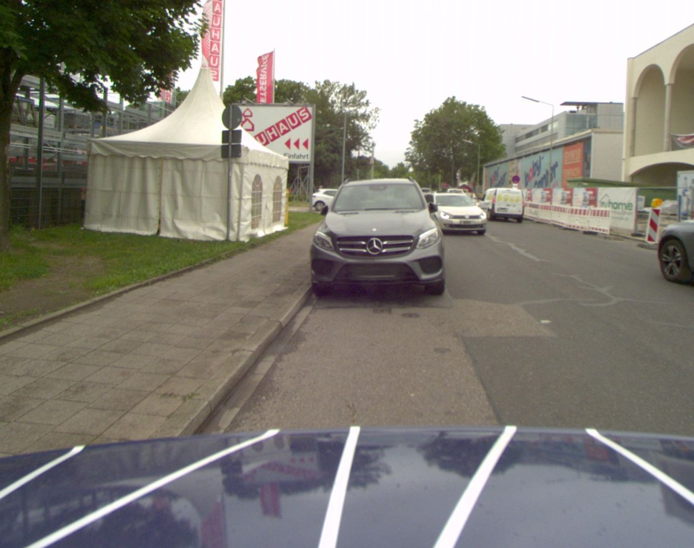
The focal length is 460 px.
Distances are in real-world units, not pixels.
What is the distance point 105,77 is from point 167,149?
4.74 m

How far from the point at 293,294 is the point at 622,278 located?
20.4ft

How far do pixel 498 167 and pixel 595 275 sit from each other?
71441 mm

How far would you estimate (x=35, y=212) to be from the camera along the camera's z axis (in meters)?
11.2

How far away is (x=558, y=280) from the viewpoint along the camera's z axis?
843 centimetres

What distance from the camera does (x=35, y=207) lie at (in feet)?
36.8

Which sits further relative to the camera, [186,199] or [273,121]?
[273,121]

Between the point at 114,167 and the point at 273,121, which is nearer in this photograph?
the point at 114,167

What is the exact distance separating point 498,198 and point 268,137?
1202 cm

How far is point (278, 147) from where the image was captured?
22372mm

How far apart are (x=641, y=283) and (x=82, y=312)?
8.82 m

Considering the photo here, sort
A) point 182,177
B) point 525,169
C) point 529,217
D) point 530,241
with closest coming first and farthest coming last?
1. point 182,177
2. point 530,241
3. point 529,217
4. point 525,169

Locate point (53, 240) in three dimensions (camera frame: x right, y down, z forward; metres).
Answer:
(-6.63, -0.82, 10.56)

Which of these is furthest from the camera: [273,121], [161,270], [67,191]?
[273,121]

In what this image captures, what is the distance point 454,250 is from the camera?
484 inches

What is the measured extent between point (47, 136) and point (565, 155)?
149 feet

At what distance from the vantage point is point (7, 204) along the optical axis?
307 inches

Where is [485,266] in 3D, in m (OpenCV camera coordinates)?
(2.94, -0.20, 9.87)

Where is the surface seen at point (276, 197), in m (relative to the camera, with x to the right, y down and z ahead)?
(-2.33, -2.57, 14.96)

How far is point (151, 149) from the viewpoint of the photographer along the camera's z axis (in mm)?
11039

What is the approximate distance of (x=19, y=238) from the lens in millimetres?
10536

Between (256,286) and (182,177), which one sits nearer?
(256,286)

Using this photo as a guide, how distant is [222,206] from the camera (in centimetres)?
1104
